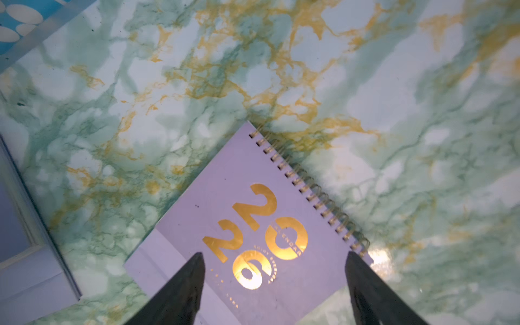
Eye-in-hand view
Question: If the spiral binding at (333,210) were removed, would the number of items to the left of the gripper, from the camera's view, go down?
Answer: no

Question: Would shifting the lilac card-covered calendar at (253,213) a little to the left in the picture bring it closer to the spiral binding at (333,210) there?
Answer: no

